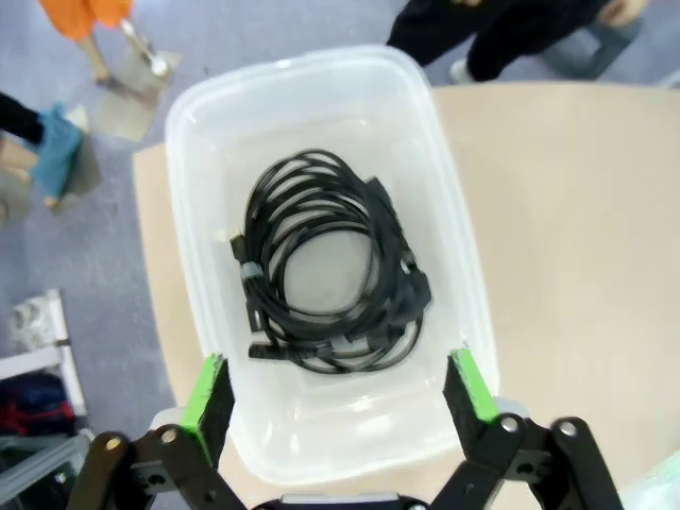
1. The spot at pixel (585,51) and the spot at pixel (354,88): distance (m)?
Close to 1.703 meters.
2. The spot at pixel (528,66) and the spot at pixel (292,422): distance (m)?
Close to 1.580 meters.
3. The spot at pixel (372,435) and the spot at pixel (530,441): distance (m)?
Close to 0.248 meters.
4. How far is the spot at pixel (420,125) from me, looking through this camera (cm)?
Close to 29.1 centimeters.
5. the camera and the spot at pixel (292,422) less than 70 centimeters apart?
yes
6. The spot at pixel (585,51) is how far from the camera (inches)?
That's 51.7 inches.
